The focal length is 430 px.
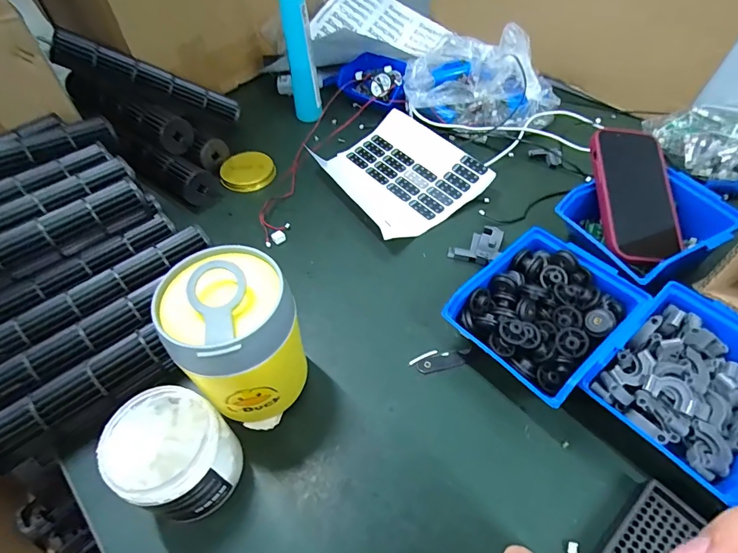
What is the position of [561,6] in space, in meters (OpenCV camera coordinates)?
(0.360, -0.505, 0.799)

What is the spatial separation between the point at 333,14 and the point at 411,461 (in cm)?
77.0

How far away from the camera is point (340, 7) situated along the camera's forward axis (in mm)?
783

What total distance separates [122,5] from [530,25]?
698mm

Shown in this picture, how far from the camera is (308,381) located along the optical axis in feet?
1.270

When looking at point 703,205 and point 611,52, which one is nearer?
point 703,205

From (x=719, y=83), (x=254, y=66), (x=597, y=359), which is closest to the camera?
(x=597, y=359)

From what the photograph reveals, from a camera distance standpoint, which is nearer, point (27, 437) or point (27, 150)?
point (27, 437)

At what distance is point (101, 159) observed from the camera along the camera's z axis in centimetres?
49.3

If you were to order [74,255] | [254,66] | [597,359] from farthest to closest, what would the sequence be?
[254,66], [74,255], [597,359]

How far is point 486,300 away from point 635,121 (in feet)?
1.536

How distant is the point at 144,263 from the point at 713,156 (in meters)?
0.683

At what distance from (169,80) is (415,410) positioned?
0.552 metres

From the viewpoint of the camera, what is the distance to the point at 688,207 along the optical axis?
0.442 meters

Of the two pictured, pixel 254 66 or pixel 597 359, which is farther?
pixel 254 66

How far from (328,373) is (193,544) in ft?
0.531

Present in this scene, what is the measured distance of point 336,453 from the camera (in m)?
0.350

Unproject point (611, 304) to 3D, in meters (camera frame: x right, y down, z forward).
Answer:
(0.210, 0.025, 0.369)

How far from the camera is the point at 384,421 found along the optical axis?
36.2 cm

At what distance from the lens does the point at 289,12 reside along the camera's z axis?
0.564 meters

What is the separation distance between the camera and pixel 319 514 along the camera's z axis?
320 mm

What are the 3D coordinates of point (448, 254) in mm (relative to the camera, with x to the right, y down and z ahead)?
(88, -25, 478)

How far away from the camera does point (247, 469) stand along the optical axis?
1.124 ft
